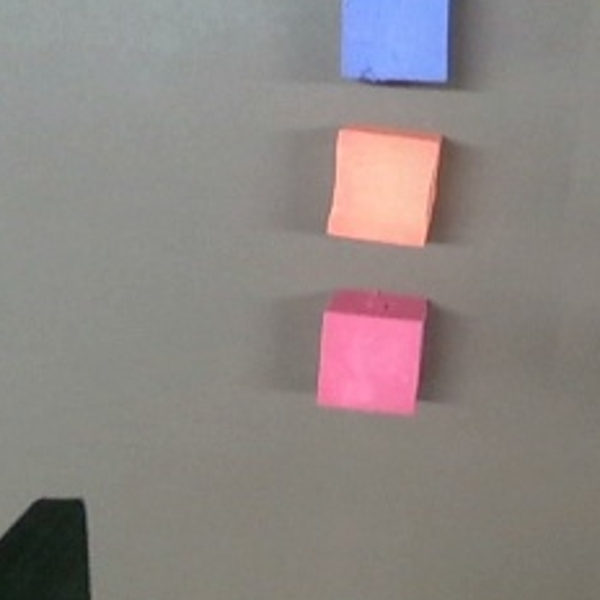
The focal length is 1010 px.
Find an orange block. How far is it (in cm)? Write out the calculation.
Pixel: (384, 169)
Edge pixels: (378, 242), (390, 131)
Size in pixels = √((390 − 378)² + (242 − 131)²) = 112 px
True size ≈ 6.6 cm
Depth = focal length × true size / size in pixels = 1010 × 6.6 / 112 = 59.5 cm
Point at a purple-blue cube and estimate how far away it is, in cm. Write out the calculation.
Pixel: (396, 19)
Edge pixels: (342, 29), (448, 29)
Size in pixels = 448 − 342 = 106 px
True size ≈ 6.1 cm
Depth = focal length × true size / size in pixels = 1010 × 6.1 / 106 = 58.1 cm
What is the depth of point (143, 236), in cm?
65.7
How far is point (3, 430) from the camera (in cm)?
67.4
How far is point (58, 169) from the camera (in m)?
0.652
